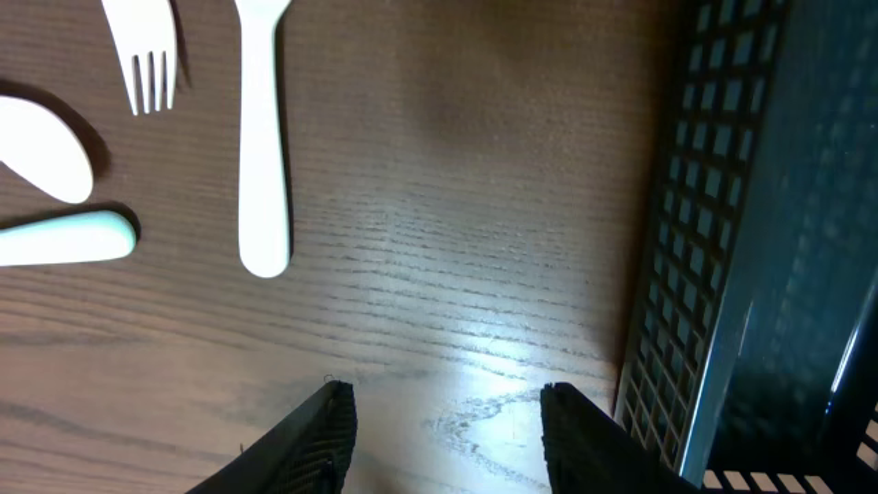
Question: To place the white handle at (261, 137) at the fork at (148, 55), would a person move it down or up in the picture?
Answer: up

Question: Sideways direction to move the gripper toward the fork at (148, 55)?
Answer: left

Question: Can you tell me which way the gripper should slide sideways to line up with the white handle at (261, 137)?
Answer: left

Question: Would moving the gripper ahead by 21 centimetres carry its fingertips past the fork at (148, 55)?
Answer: yes

